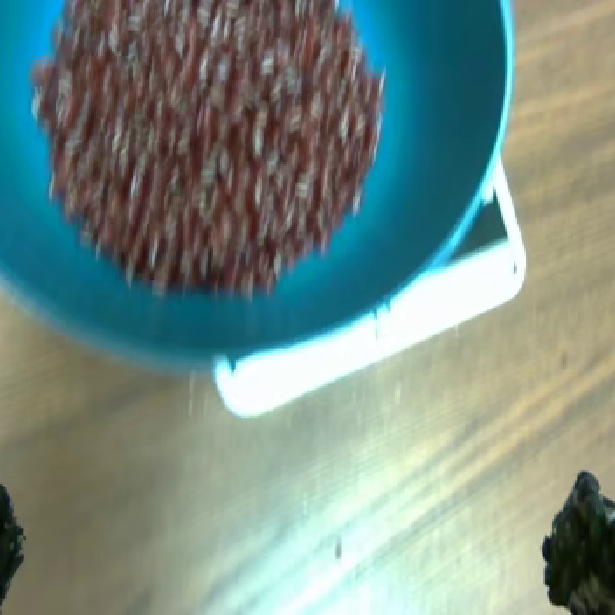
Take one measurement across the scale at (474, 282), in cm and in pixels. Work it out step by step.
Real size ≈ 15.4 cm
Edge pixels: (241, 417), (516, 221)
Size in pixels = √((516 − 241)² + (417 − 221)²) = 338 px
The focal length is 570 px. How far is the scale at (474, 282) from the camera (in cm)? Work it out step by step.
Depth = focal length × real size / size in pixels = 570 × 15.4 / 338 = 26.0 cm
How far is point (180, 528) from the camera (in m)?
0.259
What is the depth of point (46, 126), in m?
0.195
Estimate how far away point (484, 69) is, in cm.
17.8
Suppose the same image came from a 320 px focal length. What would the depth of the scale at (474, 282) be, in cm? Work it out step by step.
Depth = focal length × real size / size in pixels = 320 × 15.4 / 338 = 14.6 cm
